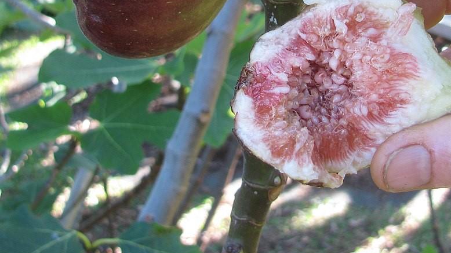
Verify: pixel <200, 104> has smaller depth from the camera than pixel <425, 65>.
no
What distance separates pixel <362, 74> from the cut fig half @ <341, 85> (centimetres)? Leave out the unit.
0.7
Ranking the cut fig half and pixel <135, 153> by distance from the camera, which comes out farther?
pixel <135, 153>
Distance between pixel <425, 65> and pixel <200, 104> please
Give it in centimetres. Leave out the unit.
9.1
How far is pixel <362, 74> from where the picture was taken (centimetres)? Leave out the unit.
25.3
